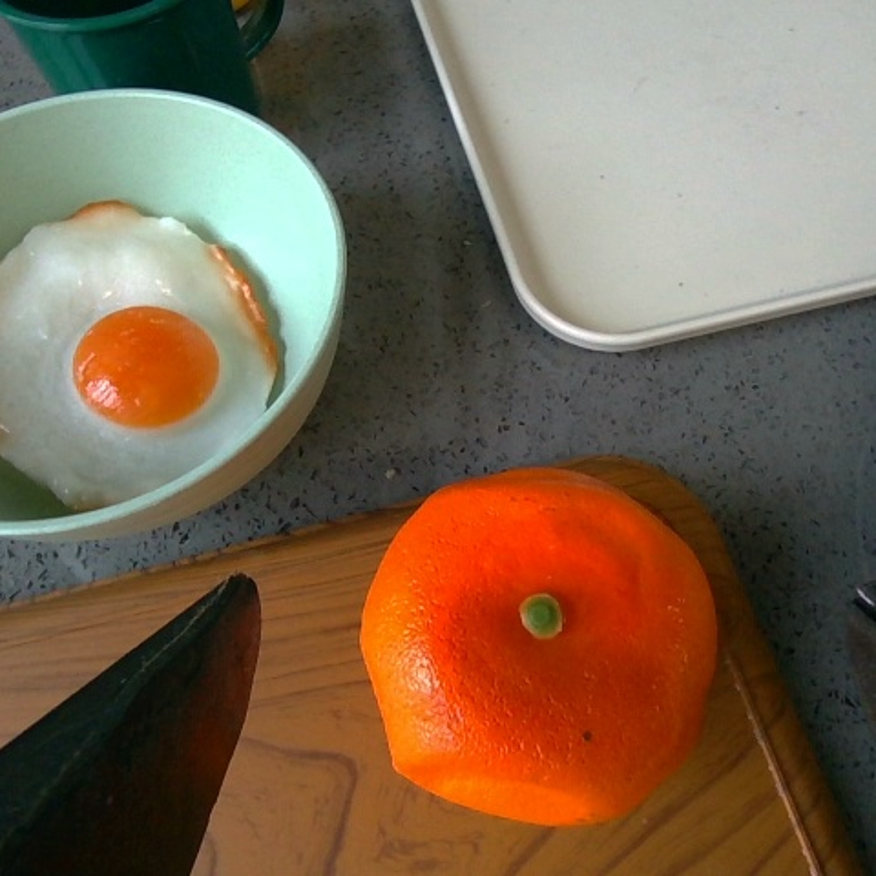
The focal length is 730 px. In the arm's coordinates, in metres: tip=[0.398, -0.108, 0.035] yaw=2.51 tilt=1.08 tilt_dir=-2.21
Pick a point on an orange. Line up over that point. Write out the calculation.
Orange: at (537, 639)
Going straight down, the gripper lands at: (521, 664)
Gap right in the picture ≈ 0.003 m
Gap up in the picture ≈ 0.005 m
Picture right, in the arm's axes = (cos(yaw), sin(yaw)) = (cos(2.51), sin(2.51)) = (-0.807, 0.590)
Picture up, in the arm's axes = (-sin(yaw), cos(yaw)) = (-0.590, -0.807)
Move = gap right × picture right + gap up × picture up = 0.003 × (-0.807, 0.590) + 0.005 × (-0.590, -0.807) = (-0.005, -0.002) m
New position = tip + move = (0.398, -0.108) + (-0.005, -0.002) = (0.393, -0.110) m
Length of the move = √((-0.005)² + (-0.002)²) = 0.005 m
Lined up before moving (within 0.02 m)? 0.005 < 0.02, so yes
